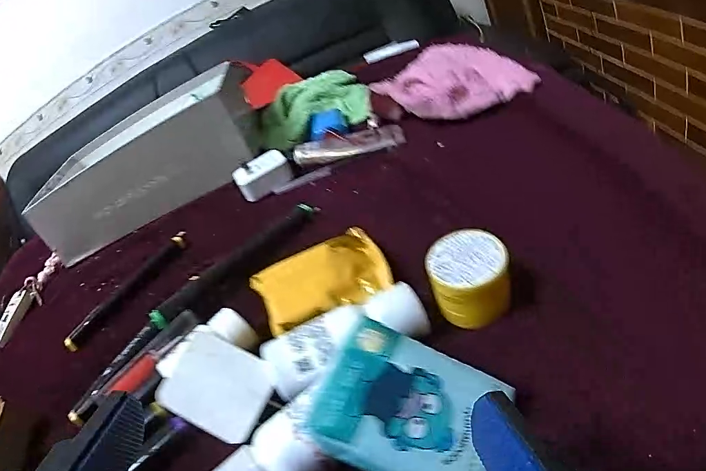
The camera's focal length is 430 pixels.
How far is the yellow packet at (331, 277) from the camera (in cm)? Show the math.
True size ≈ 7.4 cm
Edges: (266, 308), (382, 253)
Size in pixels = √((382 − 266)² + (308 − 253)²) = 128 px
Distance from the camera = focal length × true size ÷ size in pixels = 430 × 7.4 ÷ 128 = 24.9 cm
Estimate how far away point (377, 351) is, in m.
0.159
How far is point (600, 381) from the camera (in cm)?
14.9
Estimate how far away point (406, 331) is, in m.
0.194
